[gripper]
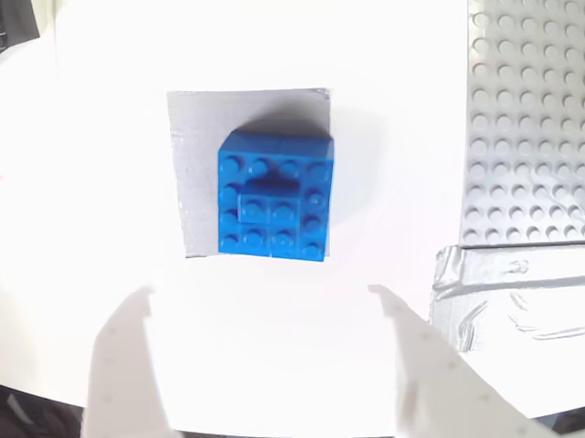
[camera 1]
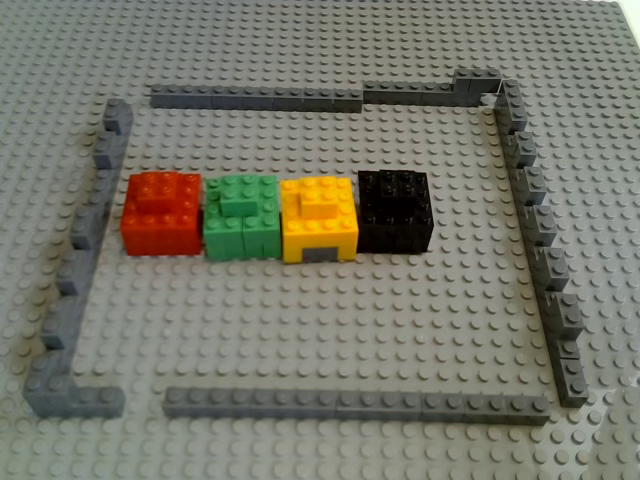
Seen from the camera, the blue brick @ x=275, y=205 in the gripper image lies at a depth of 136 mm.
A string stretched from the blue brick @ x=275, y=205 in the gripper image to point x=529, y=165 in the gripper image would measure 83 mm.
